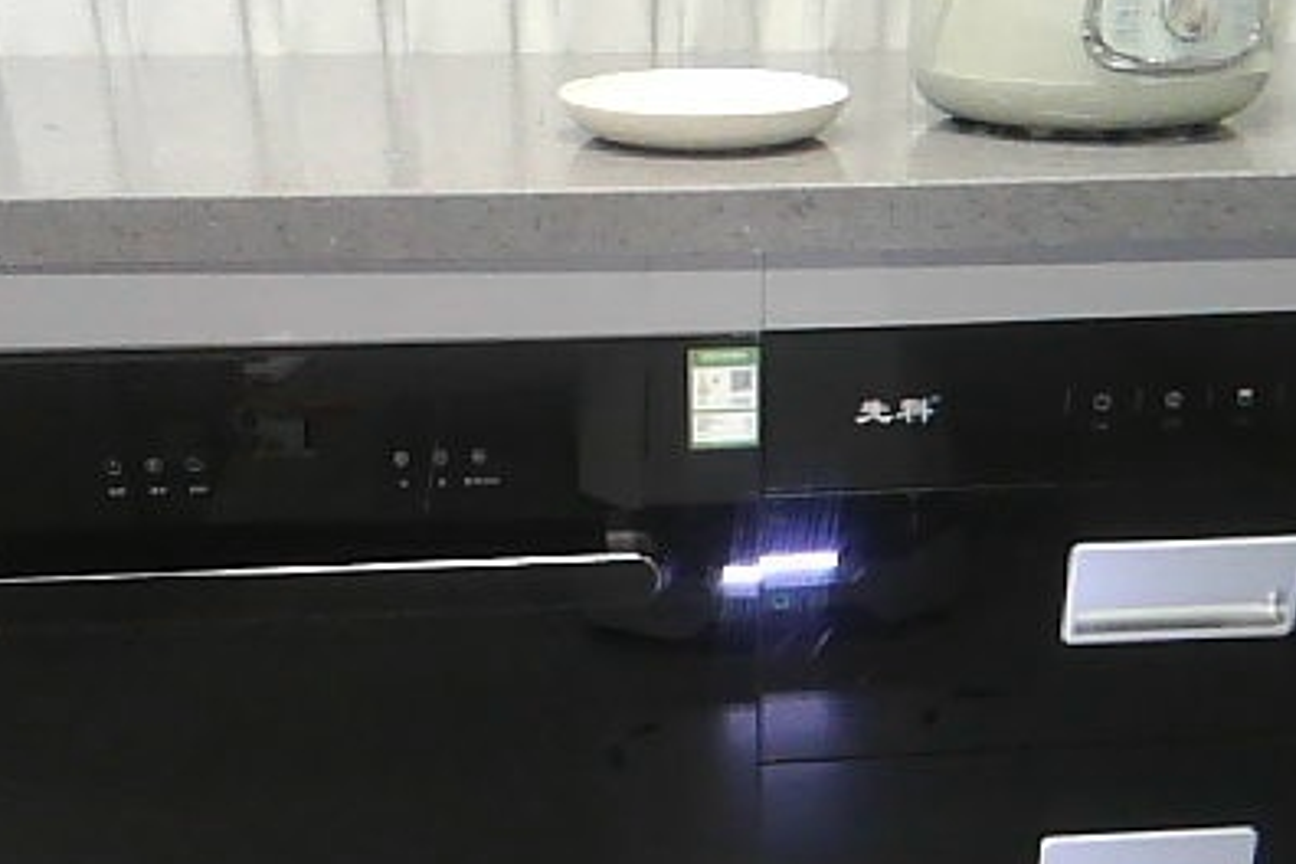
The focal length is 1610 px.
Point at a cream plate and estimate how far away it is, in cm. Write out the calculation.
Position in the image: (666, 119)
Endpoints: (567, 109), (839, 109)
Apparent size = 839 − 567 = 272 px
Real size ≈ 17.4 cm
Depth = focal length × real size / apparent size = 1610 × 17.4 / 272 = 103.0 cm
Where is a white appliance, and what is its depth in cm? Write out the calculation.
Position in the image: (1035, 34)
Endpoints: (911, 34), (1264, 34)
Apparent size = 1264 − 911 = 353 px
Real size ≈ 22.8 cm
Depth = focal length × real size / apparent size = 1610 × 22.8 / 353 = 104.0 cm
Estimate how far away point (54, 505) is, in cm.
100.5
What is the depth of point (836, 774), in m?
1.15
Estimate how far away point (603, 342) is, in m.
0.99
